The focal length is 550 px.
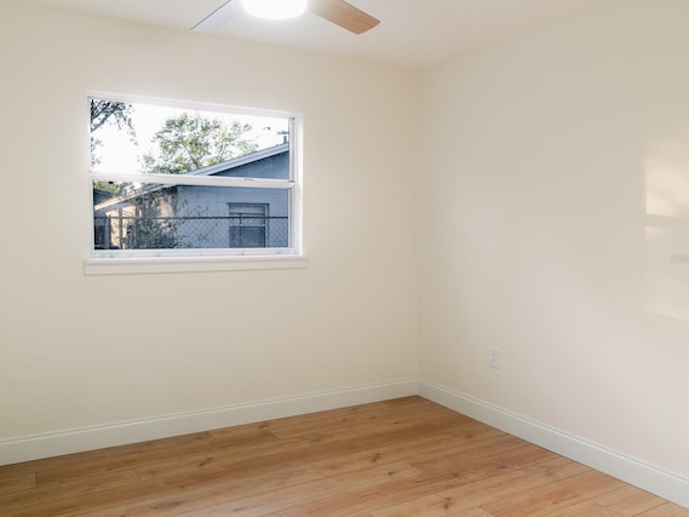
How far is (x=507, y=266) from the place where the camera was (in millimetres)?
3369

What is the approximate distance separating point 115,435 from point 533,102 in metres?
3.03

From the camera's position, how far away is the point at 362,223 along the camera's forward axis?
12.6 feet

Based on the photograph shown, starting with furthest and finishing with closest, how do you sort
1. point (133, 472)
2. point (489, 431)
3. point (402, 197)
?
point (402, 197)
point (489, 431)
point (133, 472)

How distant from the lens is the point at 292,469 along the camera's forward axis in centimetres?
282

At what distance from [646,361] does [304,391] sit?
2.02m

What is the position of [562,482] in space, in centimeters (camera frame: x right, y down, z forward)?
(106, 109, 271)

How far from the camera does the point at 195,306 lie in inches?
129

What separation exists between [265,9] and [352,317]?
7.31ft

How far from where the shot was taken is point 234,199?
3.49 m

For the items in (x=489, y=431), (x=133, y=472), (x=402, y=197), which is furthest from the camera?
(x=402, y=197)

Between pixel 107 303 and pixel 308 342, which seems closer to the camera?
pixel 107 303

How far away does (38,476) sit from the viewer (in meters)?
2.68

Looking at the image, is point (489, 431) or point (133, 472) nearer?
point (133, 472)

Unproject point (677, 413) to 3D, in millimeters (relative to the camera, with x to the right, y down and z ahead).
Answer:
(1503, 700, 2529)

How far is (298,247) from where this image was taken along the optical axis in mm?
3659

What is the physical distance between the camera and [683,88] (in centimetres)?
247

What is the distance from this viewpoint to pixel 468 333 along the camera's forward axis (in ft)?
12.1

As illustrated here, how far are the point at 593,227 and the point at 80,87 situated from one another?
2.80m

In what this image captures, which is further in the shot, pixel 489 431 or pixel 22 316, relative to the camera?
pixel 489 431

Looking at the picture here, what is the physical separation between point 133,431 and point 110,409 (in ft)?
0.60

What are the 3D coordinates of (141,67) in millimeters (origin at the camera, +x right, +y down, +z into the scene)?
(-1144, -1075, 3061)

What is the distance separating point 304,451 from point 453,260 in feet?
5.27
